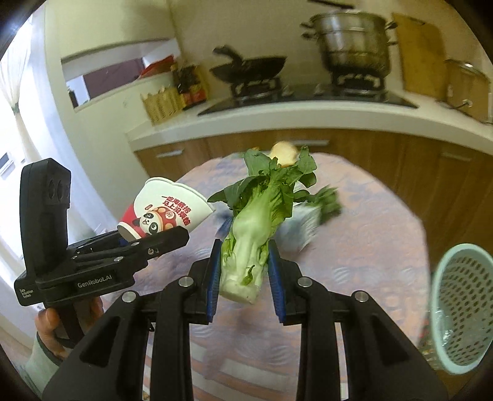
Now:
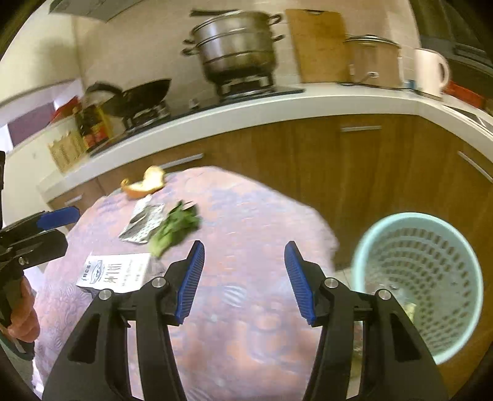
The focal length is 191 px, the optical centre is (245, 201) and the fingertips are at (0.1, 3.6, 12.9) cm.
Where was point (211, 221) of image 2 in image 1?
[351, 210]
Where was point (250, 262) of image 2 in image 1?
[383, 252]
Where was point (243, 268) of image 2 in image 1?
[379, 257]
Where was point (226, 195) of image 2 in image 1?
[360, 190]
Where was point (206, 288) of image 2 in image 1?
[350, 268]
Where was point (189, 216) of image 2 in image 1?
[335, 201]
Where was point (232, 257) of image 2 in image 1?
[369, 245]
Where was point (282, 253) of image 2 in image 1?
[405, 251]
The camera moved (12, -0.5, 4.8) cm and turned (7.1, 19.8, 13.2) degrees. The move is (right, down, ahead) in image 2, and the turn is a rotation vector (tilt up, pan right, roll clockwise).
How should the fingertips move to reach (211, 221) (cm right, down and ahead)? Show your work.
Match in image 1: (351, 210)
Lens distortion: too large to triangulate
Depth ≈ 26.5 cm
Right of the camera = (x - centre x) * depth / focal length = (211 - 245) * 26.5 / 191 = -4.7 cm
Down from the camera = (y - centre y) * depth / focal length = (221 - 201) * 26.5 / 191 = 2.8 cm
From the fingertips = (right, down, depth) - fingertips = (-4.7, 2.8, 26.5) - (0.1, 3.6, 12.9) = (-4.8, -0.8, 13.6) cm
Between the fingers? no
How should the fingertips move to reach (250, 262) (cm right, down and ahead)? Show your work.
Match in image 1: (383, 252)
Lens distortion: too large to triangulate
Depth ≈ 20.2 cm
Right of the camera ≈ 0.5 cm
Down from the camera ≈ 6.7 cm
From the fingertips = (right, down, depth) - fingertips = (0.5, 6.7, 20.2) - (0.1, 3.6, 12.9) = (0.4, 3.1, 7.3) cm
Between the fingers? no
